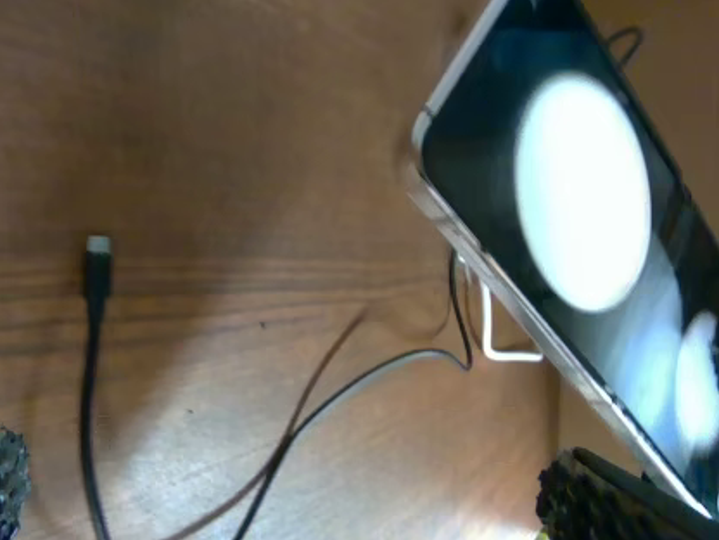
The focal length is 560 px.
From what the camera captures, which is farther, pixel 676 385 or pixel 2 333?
pixel 2 333

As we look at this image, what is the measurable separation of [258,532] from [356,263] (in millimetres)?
178

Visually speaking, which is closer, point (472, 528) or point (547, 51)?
point (547, 51)

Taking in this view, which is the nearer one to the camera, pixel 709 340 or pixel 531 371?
pixel 709 340

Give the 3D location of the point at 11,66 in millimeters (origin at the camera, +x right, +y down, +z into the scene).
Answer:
(-125, -73, 188)

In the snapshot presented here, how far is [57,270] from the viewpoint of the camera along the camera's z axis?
0.20m

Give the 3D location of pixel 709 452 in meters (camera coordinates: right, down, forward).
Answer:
(0.104, 0.055, 0.180)

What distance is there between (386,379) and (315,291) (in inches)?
4.55

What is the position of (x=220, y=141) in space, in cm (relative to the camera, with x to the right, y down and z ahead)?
(-7.0, -6.4, 27.5)

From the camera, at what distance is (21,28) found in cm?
19.1

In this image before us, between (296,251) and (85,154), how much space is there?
0.14 meters

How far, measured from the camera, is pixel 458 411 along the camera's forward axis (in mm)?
556

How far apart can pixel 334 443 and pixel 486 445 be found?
0.31m

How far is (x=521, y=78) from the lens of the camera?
0.412 ft

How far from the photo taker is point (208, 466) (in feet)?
0.90

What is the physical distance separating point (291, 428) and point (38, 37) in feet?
0.78

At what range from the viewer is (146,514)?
0.794 feet

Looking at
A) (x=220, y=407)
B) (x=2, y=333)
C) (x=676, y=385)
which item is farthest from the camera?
(x=220, y=407)

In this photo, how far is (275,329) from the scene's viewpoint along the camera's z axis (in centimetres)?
31.5

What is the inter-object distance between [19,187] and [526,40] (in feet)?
0.57

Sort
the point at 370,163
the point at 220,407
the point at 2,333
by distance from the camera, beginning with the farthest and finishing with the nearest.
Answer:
1. the point at 370,163
2. the point at 220,407
3. the point at 2,333

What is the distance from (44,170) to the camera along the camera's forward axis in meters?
0.20

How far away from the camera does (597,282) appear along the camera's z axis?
0.452 ft
